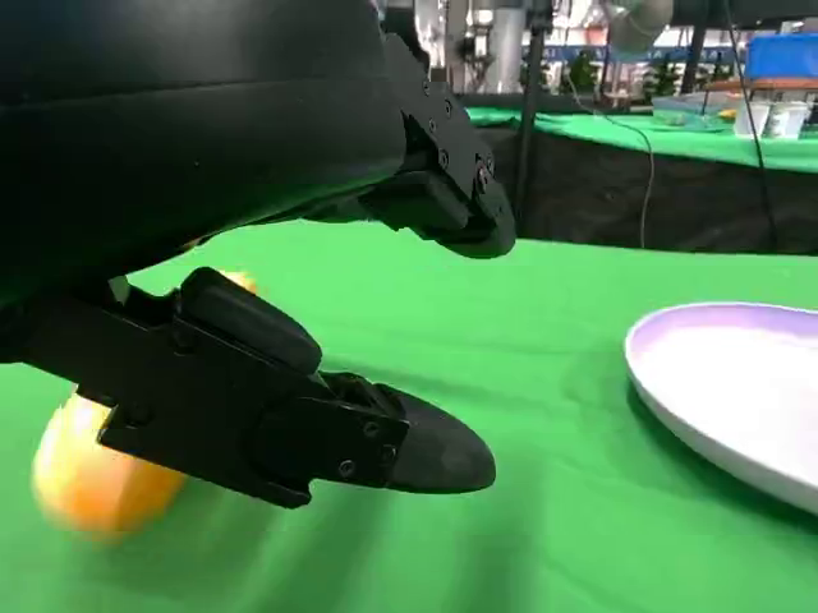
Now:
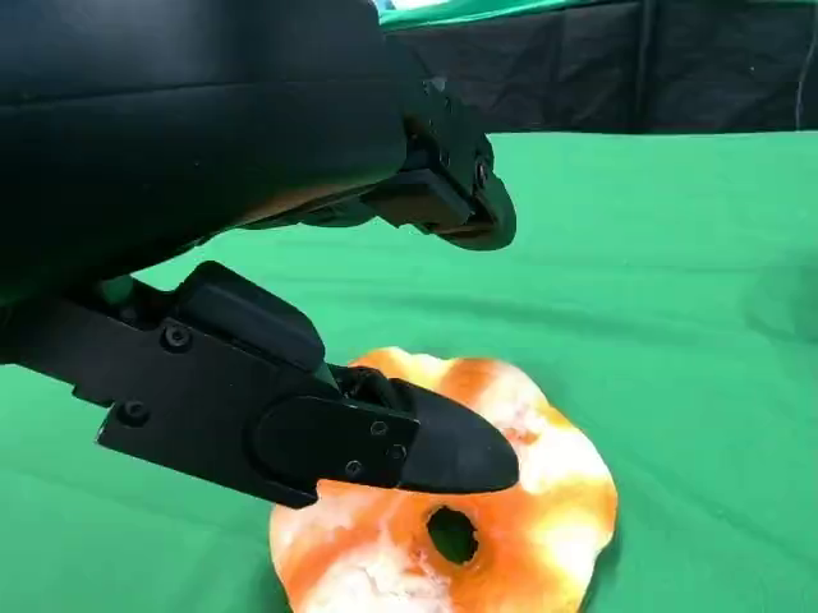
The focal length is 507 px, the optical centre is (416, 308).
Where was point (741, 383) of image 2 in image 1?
[551, 442]
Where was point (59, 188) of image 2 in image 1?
on the gripper
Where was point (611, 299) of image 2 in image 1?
[460, 371]
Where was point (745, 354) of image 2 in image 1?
[558, 420]
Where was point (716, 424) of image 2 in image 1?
[525, 474]
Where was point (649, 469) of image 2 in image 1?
[467, 509]
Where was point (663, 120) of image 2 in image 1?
[539, 229]
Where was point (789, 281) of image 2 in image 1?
[600, 364]
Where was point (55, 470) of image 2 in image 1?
out of view
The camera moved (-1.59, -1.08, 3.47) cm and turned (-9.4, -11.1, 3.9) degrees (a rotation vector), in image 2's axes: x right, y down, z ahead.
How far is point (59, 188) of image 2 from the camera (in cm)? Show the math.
Same point in image 1: it moves with the camera, so can't triangulate
Depth by eye ≈ 5.3 cm
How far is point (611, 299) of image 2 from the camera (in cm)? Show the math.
Same point in image 1: (460, 371)
Lens distortion: small
With the camera's turn undone = (460, 371) rotated by (9.4, 11.1, -3.9) degrees = (563, 281)
Shift in x = 563 − 611 = -48 px
Pixels from centre = 563 − 416 = 147 px
Depth = (focal length × move right − pixels from centre × move ahead) ÷ shift = (507 × (-1.59) − 147 × 3.47) ÷ (-48) = (-806.13 − 510.09) ÷ (-48) = -1316.22 ÷ (-48) = 27.4 cm
